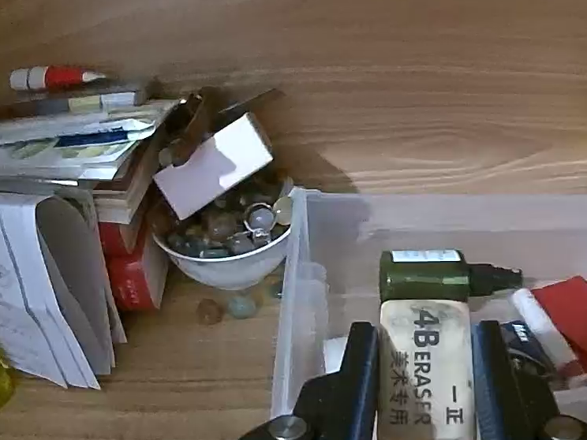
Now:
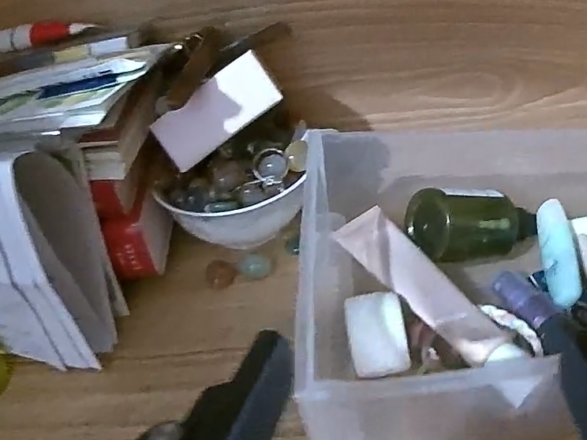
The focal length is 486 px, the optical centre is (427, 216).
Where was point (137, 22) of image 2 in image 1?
[144, 76]
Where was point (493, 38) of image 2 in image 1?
[469, 105]
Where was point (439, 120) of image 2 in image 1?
[416, 179]
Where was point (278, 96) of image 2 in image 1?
[269, 157]
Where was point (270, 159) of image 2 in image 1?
[259, 213]
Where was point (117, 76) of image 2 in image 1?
[127, 134]
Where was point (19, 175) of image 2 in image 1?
[40, 217]
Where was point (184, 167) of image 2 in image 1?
[182, 216]
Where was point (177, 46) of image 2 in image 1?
[181, 102]
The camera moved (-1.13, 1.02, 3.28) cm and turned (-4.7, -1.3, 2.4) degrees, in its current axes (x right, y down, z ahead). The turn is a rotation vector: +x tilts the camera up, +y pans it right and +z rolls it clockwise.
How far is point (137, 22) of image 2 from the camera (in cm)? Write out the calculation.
Match in image 1: (144, 76)
Lens distortion: too large to triangulate
Estimated depth: about 25.9 cm
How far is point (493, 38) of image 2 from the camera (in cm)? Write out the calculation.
Match in image 1: (469, 105)
Lens distortion: too large to triangulate
Estimated depth: about 34.1 cm
